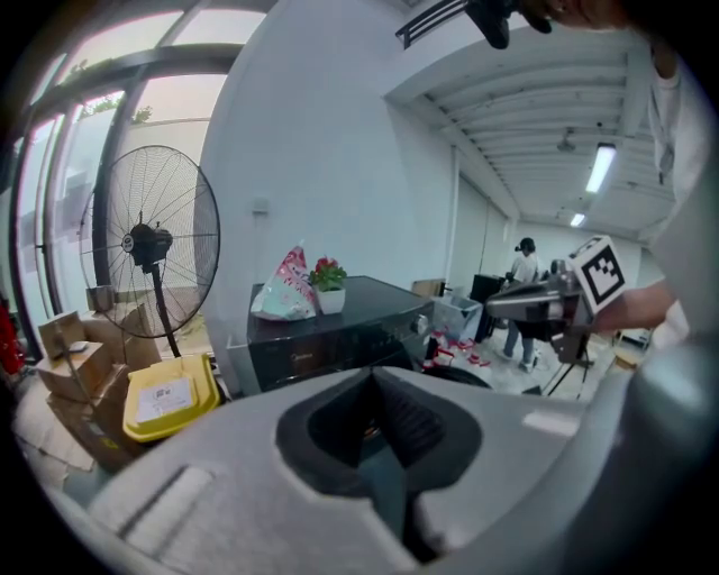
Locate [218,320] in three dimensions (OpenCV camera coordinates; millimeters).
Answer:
(-853, 207, 787)

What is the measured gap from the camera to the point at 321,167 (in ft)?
3.015

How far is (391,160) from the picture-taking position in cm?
117.8

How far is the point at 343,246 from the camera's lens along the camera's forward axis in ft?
3.718

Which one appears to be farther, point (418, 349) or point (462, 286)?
point (462, 286)

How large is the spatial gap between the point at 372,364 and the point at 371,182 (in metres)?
1.187

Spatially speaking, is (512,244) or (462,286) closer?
(462,286)

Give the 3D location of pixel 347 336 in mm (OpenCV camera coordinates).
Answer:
(-44, 123, 392)

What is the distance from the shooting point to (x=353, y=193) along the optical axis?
1.078 meters

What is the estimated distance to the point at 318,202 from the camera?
97.0cm

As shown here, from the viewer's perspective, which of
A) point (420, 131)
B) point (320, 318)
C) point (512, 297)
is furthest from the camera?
point (420, 131)

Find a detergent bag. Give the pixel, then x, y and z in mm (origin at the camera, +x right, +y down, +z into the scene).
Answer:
(287, 291), at (-185, 15, 374)

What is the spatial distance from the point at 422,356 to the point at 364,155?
1.313 meters

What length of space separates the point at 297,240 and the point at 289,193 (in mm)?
283

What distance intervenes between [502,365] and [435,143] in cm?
278.9

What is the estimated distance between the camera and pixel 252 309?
330mm

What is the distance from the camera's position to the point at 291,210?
0.897 meters

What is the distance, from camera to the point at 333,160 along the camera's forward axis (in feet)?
3.081
